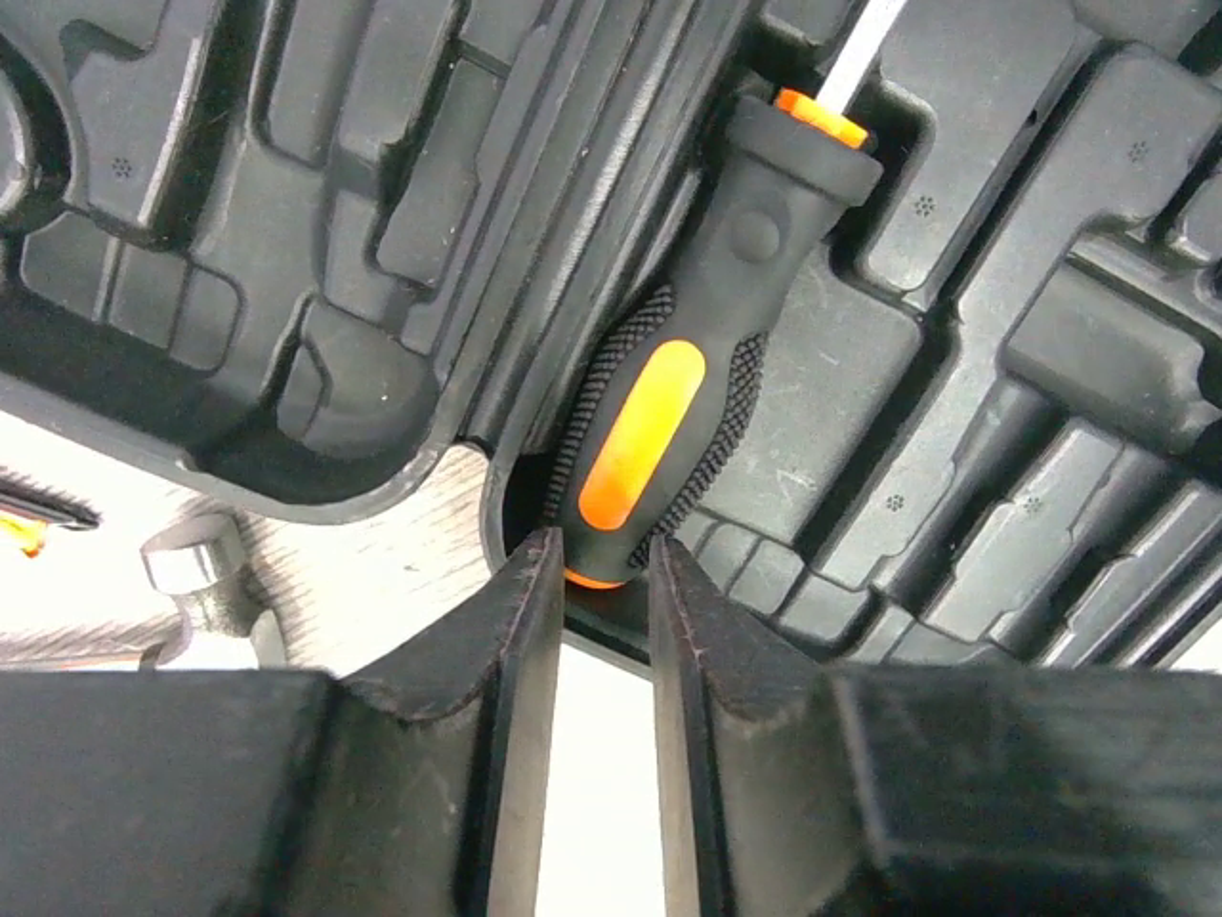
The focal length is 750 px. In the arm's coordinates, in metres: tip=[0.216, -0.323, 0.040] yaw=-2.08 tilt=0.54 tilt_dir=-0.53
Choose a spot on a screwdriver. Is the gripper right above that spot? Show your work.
Screwdriver: at (663, 405)
Where the gripper would land: (601, 547)
Error right in the picture ≈ 0.010 m
Error up in the picture ≈ 0.032 m
Picture right, in the arm's axes = (cos(yaw), sin(yaw)) = (cos(-2.08), sin(-2.08)) = (-0.487, -0.873)
Picture up, in the arm's axes = (-sin(yaw), cos(yaw)) = (0.873, -0.487)
Move = error right * picture right + error up * picture up = 0.010 * (-0.487, -0.873) + 0.032 * (0.873, -0.487) = (0.023, -0.024) m
Goal = tip + move = (0.216, -0.323) + (0.023, -0.024) = (0.239, -0.347) m
Distance to move = sqrt(0.023^2 + (-0.024)^2) = 0.033 m
Lined up (within 0.02 m)? 0.033 >= 0.02, so no
